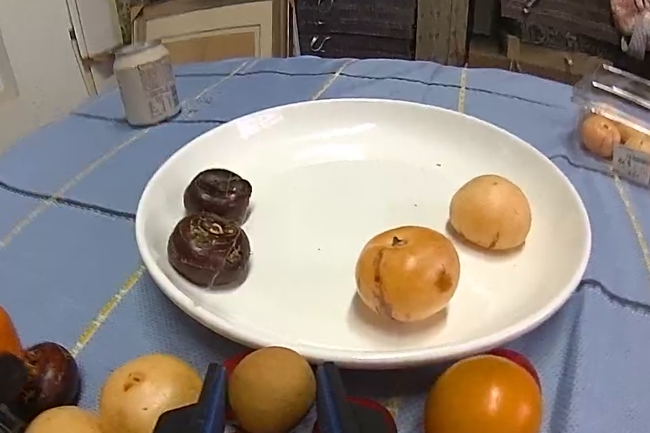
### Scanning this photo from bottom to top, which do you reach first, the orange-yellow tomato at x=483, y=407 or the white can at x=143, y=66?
the orange-yellow tomato

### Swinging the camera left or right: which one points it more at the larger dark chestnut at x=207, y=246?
left

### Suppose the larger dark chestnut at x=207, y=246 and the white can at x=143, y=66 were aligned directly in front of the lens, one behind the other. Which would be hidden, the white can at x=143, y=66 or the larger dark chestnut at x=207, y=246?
the white can

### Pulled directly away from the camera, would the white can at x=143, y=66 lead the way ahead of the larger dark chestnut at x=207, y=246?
yes

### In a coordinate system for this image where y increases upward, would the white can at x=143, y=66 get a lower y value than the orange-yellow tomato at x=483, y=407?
no

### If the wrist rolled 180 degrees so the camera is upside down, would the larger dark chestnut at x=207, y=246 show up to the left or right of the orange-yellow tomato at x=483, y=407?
right

